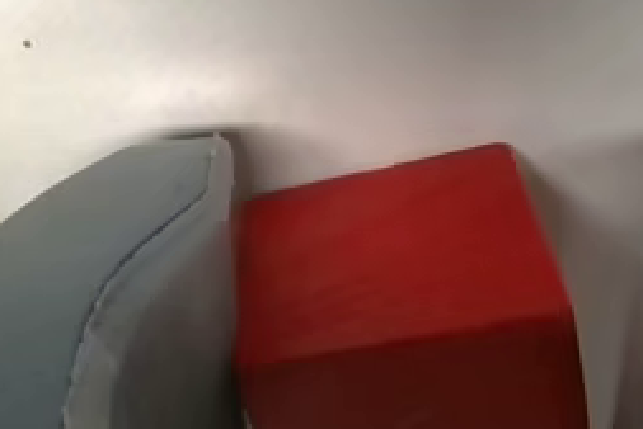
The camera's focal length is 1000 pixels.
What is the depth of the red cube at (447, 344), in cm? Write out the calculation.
Physical span ~ 3.8 cm
Edge pixels: (243, 388), (573, 318)
Span in pixels = sqrt((573 - 243)**2 + (388 - 318)**2) = 337 px
Depth = focal length * physical span / span in pixels = 1000 * 3.8 / 337 = 11.3 cm
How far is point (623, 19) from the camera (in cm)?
13.1
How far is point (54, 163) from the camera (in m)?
0.15
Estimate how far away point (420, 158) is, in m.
0.14
